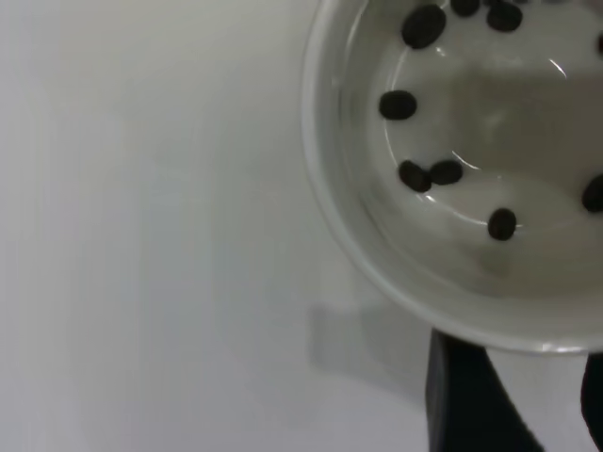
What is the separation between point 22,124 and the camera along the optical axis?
0.23m

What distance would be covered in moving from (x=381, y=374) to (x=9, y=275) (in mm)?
158

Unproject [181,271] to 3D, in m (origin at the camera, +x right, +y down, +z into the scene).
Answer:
(-0.049, 0.015, 0.225)

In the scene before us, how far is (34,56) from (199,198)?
86 mm

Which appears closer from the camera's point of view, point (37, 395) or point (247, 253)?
point (247, 253)

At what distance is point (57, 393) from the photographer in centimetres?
25.0

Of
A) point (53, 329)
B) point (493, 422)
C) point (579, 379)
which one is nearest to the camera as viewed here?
point (493, 422)

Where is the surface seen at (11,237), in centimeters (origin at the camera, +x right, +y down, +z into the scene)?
(-12.2, 0.2, 24.0)

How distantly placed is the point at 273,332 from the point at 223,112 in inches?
3.36

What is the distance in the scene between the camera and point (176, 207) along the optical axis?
220mm

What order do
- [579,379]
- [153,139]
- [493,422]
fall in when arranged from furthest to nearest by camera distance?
1. [153,139]
2. [579,379]
3. [493,422]

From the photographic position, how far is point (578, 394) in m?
0.20

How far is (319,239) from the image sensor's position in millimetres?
211

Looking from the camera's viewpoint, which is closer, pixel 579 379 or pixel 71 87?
pixel 579 379

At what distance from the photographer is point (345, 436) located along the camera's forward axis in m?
0.22

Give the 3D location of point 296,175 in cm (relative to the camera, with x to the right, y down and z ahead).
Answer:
(-0.4, -2.1, 20.8)

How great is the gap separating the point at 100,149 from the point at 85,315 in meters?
0.07

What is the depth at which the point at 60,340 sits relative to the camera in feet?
0.80

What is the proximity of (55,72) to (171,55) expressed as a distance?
50 mm

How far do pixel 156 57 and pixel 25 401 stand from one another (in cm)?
15.9

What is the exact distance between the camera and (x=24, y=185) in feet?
0.77

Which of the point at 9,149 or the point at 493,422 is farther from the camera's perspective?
the point at 9,149

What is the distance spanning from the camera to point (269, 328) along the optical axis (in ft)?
0.73
